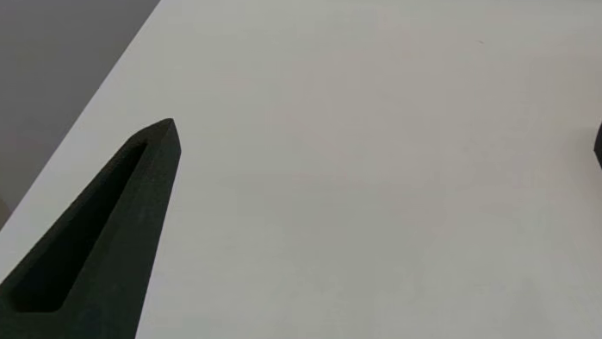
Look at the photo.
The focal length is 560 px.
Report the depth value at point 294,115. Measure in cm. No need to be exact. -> 48 centimeters
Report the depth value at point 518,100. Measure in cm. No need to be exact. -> 50 centimeters
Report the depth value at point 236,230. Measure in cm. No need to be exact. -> 38 centimeters
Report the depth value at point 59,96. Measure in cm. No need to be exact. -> 86 centimeters
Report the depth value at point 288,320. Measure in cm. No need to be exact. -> 33 centimeters
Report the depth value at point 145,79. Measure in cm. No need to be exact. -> 52 centimeters
